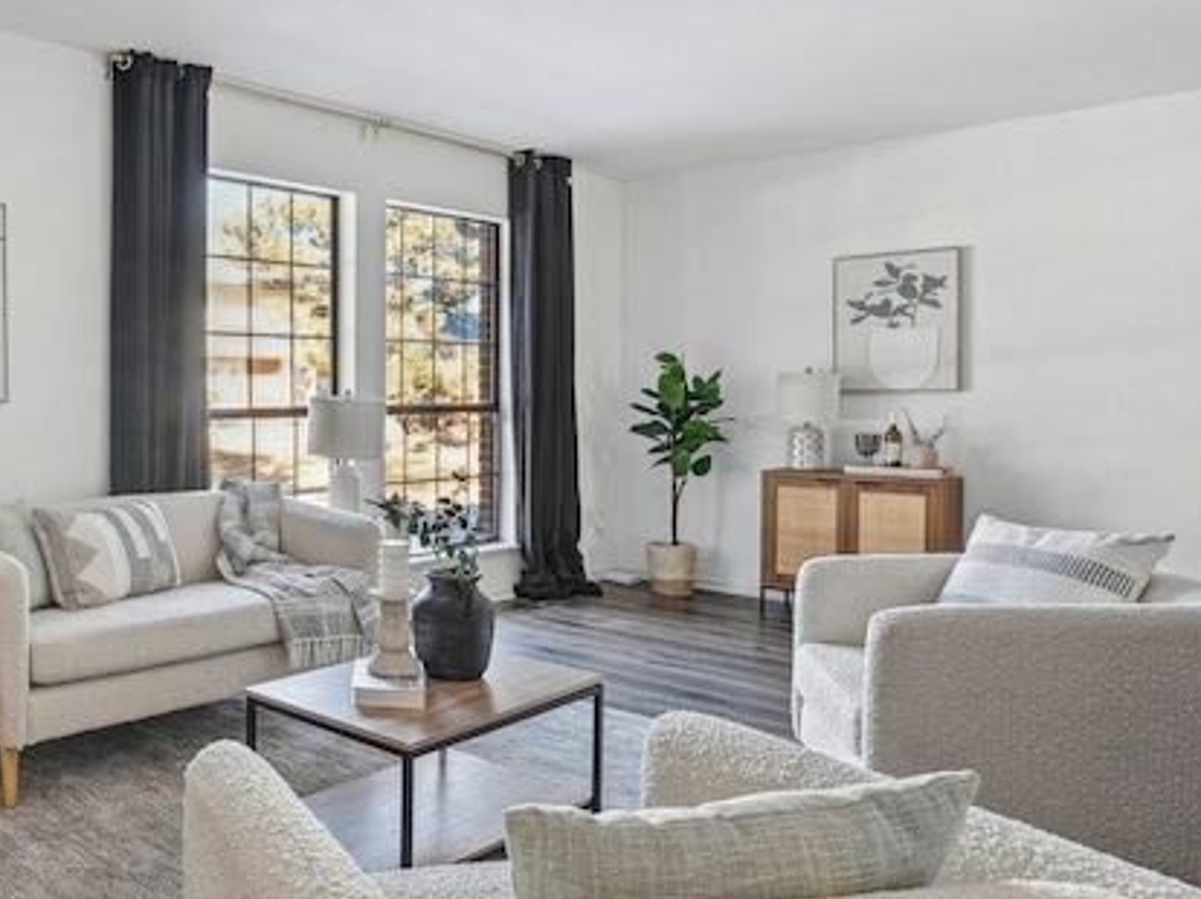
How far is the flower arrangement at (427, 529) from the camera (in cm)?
295.3
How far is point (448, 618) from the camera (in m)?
2.938
